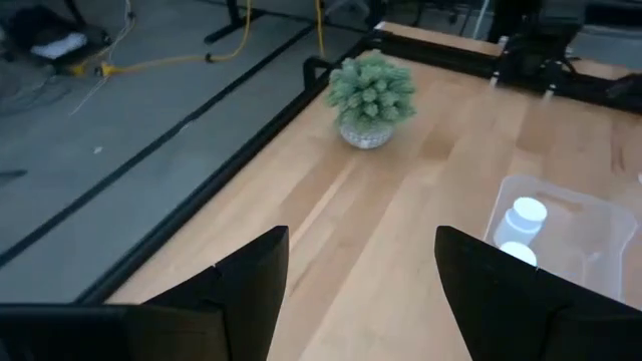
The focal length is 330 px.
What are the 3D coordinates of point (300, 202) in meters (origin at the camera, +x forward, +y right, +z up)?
(0.504, -0.036, -0.029)

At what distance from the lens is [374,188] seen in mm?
520

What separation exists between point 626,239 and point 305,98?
572mm

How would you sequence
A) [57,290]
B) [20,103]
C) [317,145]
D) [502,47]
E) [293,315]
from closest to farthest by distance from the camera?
[293,315], [317,145], [502,47], [57,290], [20,103]

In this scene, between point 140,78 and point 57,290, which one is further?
point 140,78

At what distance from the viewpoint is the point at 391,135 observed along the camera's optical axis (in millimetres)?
607

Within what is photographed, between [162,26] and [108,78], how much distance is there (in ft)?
3.57

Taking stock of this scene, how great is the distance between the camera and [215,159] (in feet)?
6.41

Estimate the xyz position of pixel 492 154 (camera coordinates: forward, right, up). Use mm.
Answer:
(565, 295, 50)

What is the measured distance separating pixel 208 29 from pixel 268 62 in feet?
3.48

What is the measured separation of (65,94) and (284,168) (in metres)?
2.83

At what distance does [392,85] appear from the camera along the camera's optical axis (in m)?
0.51

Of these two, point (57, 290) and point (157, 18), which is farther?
point (157, 18)

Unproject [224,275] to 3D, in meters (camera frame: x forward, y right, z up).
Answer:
(0.070, -0.022, -0.020)

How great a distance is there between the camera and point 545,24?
0.60 m

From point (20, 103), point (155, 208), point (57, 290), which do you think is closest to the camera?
point (57, 290)

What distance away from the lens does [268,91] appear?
2465 mm

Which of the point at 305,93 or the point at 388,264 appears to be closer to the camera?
the point at 388,264

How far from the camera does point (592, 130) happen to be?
60.0 cm

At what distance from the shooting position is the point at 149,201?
1731 millimetres

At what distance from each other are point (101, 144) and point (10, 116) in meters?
0.87

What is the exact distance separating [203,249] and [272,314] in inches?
15.80

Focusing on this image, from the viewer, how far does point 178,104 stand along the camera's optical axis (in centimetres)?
237.4
